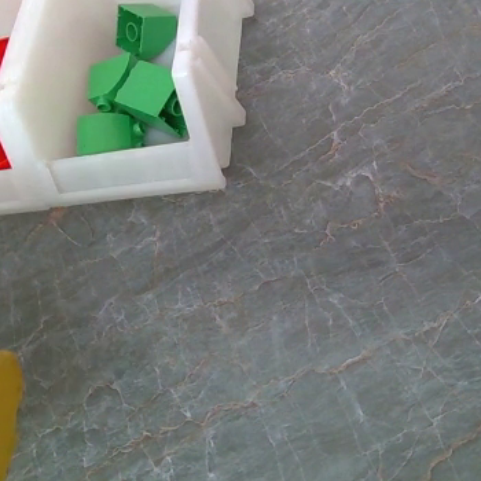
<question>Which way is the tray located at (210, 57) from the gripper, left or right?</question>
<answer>Left.</answer>
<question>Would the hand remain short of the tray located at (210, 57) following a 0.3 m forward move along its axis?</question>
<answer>No.</answer>
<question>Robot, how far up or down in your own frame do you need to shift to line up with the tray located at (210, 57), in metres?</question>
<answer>Up by 0.003 m.</answer>
